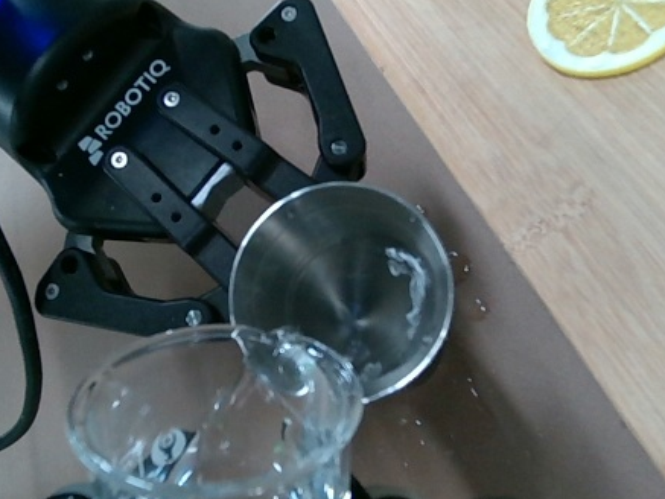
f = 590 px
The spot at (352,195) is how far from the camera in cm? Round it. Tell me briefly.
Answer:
About 16 centimetres from the camera.
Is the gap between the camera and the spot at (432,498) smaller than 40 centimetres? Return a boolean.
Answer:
true
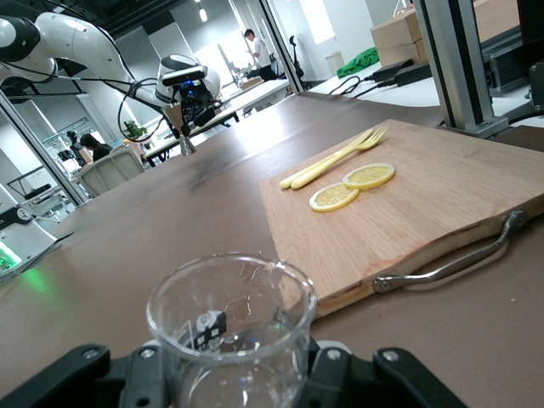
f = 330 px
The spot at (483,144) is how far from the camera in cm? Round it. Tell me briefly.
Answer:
About 32 centimetres from the camera.
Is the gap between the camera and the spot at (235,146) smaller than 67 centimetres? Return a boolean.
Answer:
false
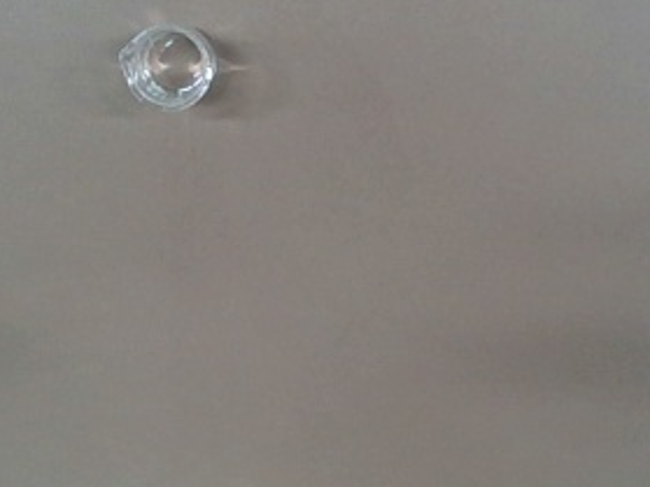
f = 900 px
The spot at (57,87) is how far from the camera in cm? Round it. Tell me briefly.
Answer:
About 58 centimetres from the camera.
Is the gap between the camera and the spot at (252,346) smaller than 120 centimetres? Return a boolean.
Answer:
true
